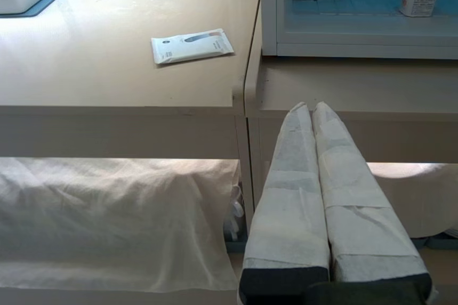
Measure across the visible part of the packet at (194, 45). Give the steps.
Actual size ~ 12.2 cm
Edge pixels: (153, 51), (229, 41)
Size in the image = sqrt((229 - 153)**2 + (51 - 41)**2) = 77 px
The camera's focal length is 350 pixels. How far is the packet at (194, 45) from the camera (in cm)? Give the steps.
Distance = focal length * actual size / size in the image = 350 * 12.2 / 77 = 55.5 cm
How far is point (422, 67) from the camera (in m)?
0.53
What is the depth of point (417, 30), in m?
0.51
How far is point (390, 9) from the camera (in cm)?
56.0
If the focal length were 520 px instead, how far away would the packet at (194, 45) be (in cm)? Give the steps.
Distance = focal length * actual size / size in the image = 520 * 12.2 / 77 = 82.4 cm
